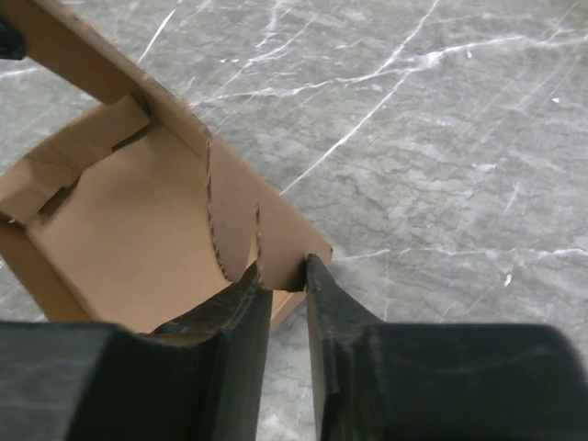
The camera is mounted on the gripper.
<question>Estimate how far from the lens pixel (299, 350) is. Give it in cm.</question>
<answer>24</answer>
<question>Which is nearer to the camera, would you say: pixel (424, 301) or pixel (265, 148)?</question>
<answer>pixel (424, 301)</answer>
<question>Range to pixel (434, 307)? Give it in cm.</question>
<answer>24</answer>
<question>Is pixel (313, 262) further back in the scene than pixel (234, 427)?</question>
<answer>Yes</answer>
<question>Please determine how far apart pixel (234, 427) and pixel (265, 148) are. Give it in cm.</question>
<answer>22</answer>
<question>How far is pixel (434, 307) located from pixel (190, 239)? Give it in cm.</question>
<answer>18</answer>
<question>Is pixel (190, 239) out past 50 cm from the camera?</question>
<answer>No</answer>
